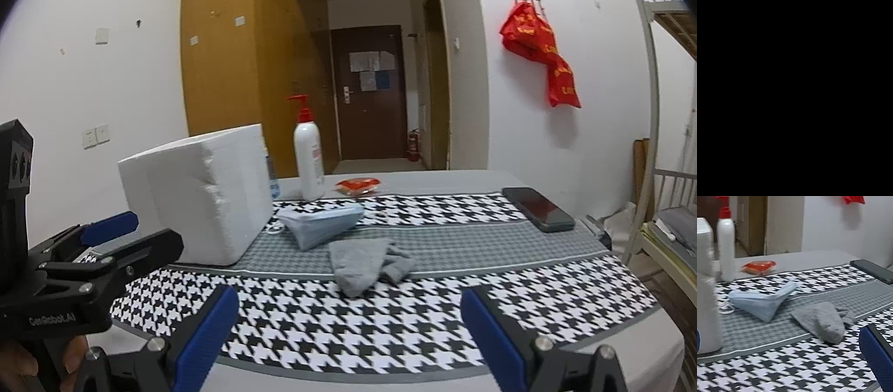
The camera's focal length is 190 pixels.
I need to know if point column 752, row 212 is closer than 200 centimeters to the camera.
No

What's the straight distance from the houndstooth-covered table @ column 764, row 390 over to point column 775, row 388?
1.3 centimeters

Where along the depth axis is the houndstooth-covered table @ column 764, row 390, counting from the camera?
19.8 centimeters

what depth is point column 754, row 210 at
264.5 centimeters

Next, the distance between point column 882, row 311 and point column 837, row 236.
141.2 centimeters

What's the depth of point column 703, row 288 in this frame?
19.3 centimeters

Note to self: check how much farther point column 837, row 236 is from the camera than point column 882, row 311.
128.6 centimeters

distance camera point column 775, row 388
20.4 centimeters

